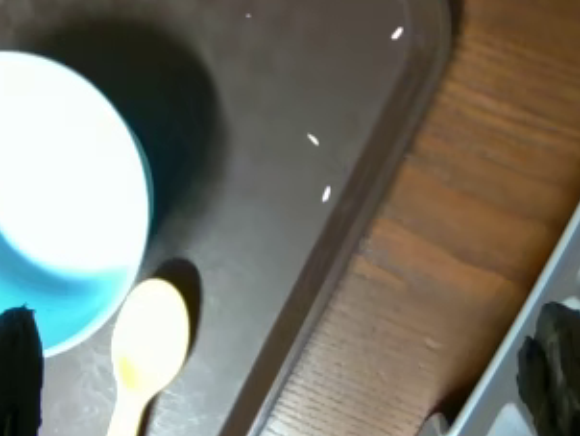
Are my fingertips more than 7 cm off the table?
Yep.
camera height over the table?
27.2 cm.
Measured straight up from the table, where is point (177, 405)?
0.0 cm.
